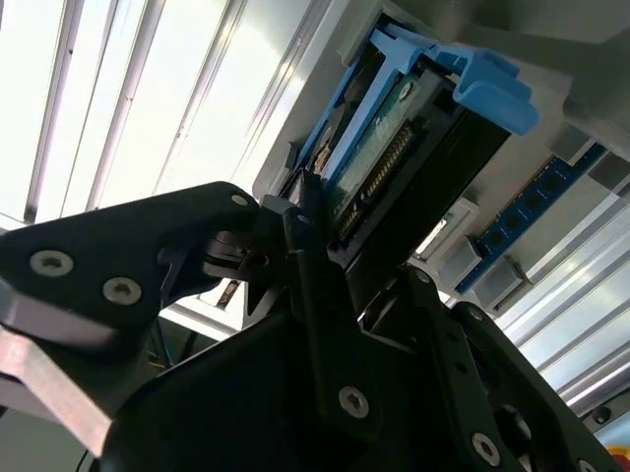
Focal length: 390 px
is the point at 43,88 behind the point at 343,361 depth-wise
Yes
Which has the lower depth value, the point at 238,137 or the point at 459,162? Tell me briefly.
The point at 459,162 is the nearer one.
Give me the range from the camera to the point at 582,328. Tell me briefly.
That's 327 millimetres.
